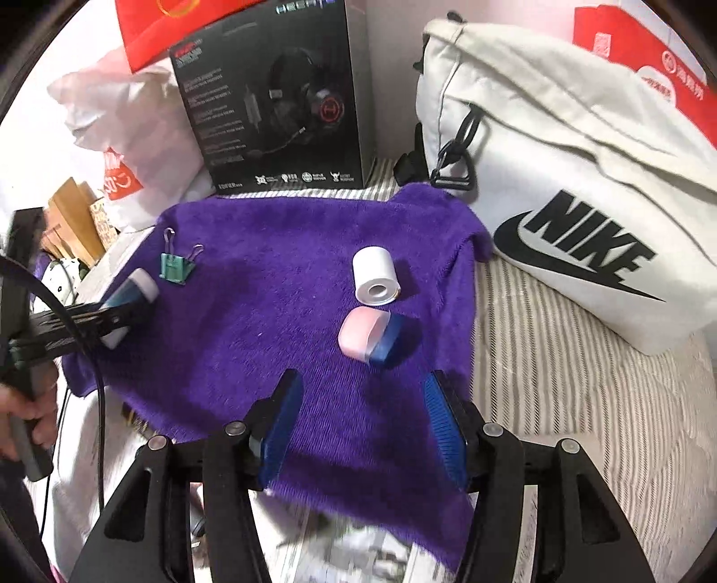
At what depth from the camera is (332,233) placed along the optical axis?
8.98 inches

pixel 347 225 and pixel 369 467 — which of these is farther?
pixel 347 225

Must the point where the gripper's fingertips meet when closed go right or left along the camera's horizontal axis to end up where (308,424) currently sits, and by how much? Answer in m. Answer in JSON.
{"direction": "left", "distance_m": 0.034}

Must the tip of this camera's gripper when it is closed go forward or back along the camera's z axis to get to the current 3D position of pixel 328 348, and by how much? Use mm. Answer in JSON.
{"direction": "forward", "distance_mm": 47}

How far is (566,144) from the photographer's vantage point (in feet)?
0.391

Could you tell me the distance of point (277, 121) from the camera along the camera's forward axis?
0.232 meters

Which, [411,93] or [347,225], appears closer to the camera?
[347,225]

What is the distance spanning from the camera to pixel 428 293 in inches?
7.61

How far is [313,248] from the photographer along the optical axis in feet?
0.758

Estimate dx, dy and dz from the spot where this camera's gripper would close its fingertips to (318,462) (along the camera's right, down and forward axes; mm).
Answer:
(-27, 51, 6)

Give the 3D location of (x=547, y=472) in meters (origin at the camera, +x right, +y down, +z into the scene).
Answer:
(0.056, 0.051, 0.059)

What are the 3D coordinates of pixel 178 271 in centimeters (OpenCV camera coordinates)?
(-18.0, -3.3, 22.2)

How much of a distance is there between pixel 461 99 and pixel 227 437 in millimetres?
221

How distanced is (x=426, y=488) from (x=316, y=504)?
0.060 meters

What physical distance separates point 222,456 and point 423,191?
219mm

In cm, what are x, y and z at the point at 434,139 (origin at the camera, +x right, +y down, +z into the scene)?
(5.4, -12.9, 18.2)

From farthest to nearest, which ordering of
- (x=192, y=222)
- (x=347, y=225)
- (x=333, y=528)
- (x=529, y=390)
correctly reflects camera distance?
(x=192, y=222) → (x=347, y=225) → (x=529, y=390) → (x=333, y=528)

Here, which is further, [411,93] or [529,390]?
[411,93]

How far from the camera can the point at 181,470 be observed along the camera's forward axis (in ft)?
0.195

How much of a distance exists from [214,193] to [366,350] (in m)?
0.334

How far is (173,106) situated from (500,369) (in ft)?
1.438

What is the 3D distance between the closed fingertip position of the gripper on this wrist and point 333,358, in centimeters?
4.7

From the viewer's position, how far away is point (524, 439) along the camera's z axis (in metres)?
0.131

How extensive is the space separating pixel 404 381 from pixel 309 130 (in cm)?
25.3

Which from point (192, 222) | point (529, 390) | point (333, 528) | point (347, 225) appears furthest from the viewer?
point (192, 222)

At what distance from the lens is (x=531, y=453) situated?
67 mm

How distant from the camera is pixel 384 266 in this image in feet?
0.586
